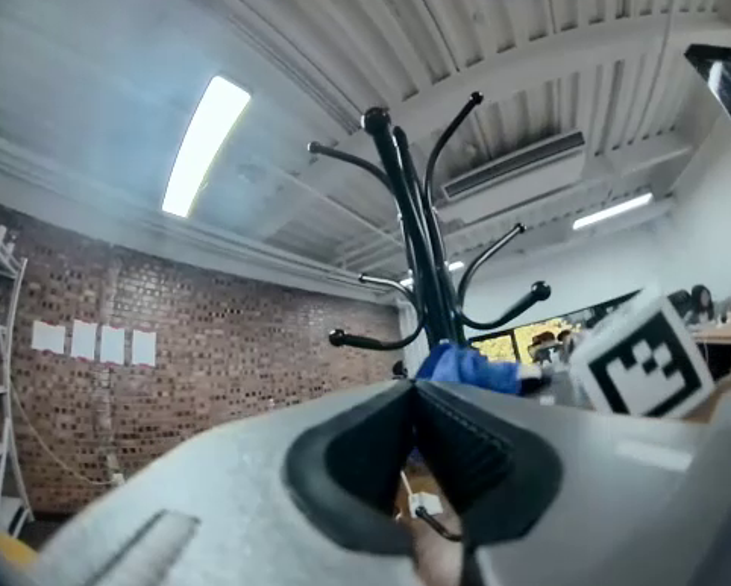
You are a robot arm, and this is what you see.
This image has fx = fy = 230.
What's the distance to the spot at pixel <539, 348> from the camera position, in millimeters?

Its depth is about 2229 mm.

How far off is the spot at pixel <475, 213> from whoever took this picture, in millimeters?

Roughly 2089 mm from the viewpoint.

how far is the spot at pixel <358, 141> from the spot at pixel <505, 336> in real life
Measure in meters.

About 3.776 m apart.

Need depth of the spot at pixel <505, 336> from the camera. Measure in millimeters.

Maybe 3541 mm.

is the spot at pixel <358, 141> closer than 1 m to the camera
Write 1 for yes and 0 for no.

0

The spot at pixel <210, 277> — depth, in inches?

It's 85.1 in away.

